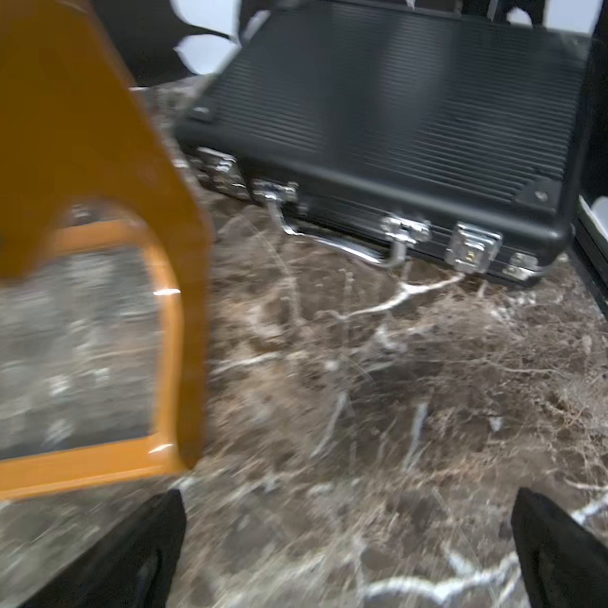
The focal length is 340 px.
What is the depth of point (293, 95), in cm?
27.1
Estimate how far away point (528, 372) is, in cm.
22.7
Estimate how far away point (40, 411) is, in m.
0.24
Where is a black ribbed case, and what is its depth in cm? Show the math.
Pixel: (420, 116)
Endpoints: (195, 102), (581, 163)
Size in pixels = √((581 - 195)² + (163 - 102)²) = 391 px
True size ≈ 28.2 cm
Distance = focal length × true size / size in pixels = 340 × 28.2 / 391 = 24.5 cm
